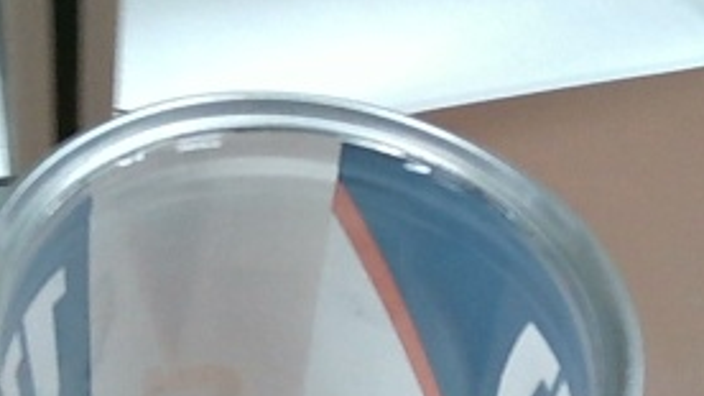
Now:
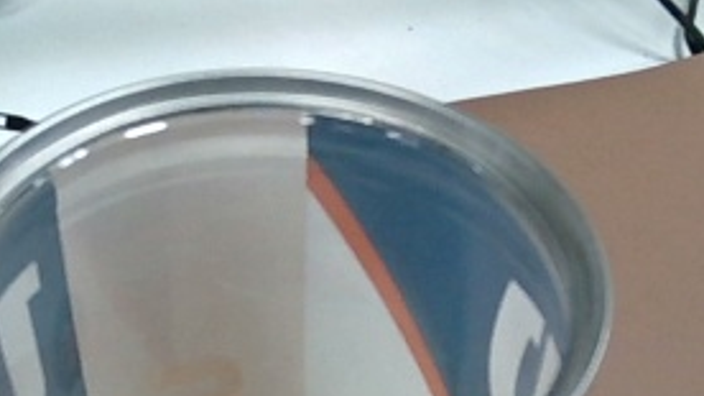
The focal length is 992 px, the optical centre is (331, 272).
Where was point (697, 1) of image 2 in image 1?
out of view
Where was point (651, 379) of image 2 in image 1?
out of view
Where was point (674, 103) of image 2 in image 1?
out of view
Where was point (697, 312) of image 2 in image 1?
out of view
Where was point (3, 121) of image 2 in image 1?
hidden
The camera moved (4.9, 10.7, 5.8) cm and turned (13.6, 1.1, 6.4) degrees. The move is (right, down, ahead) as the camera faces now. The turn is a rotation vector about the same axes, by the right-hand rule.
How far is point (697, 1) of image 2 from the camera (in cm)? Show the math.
In image 1: out of view, so can't triangulate
Depth ≈ 65.2 cm
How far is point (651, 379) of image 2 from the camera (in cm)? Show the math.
In image 1: out of view, so can't triangulate
Depth ≈ 39.0 cm
